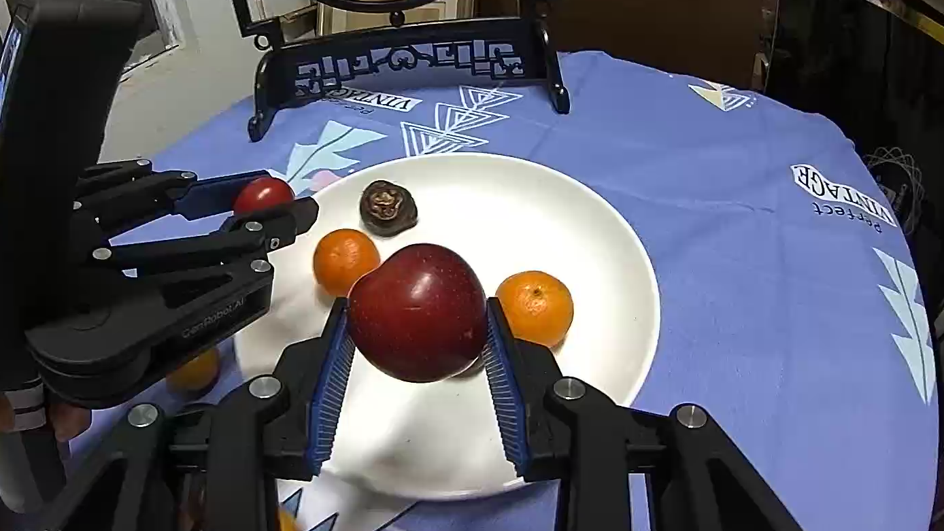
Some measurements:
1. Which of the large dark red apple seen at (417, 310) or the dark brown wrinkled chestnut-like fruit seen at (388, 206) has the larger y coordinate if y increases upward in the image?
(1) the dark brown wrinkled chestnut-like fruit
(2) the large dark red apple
(1)
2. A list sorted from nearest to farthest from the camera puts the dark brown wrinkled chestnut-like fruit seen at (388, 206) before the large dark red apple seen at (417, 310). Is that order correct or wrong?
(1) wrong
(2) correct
(1)
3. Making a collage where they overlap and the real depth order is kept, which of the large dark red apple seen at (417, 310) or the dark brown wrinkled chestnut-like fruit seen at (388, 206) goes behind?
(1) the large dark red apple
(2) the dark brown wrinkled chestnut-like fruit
(2)
